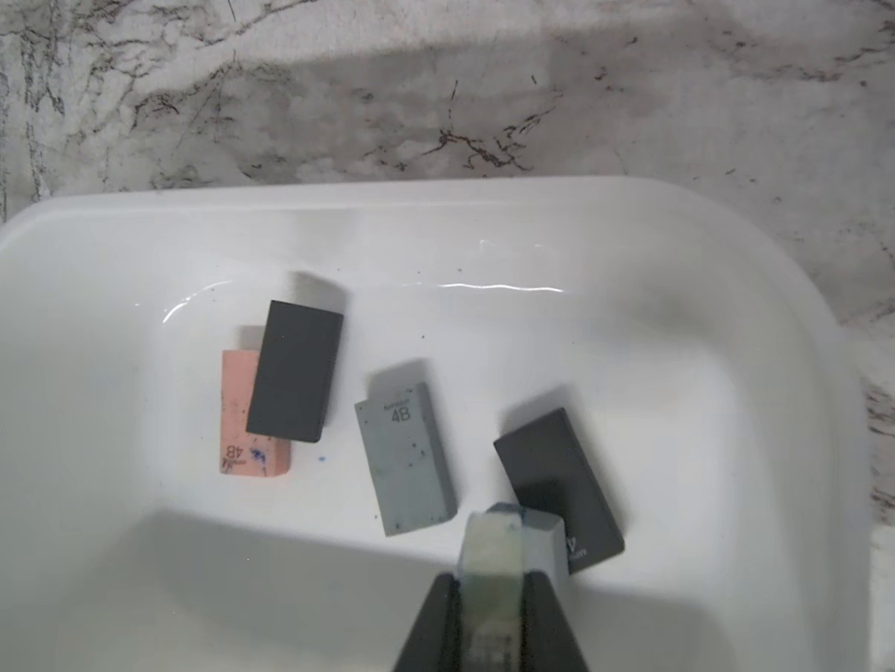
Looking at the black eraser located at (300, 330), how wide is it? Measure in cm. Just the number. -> 2.6
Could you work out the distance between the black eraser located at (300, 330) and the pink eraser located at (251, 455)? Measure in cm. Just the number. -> 5.1
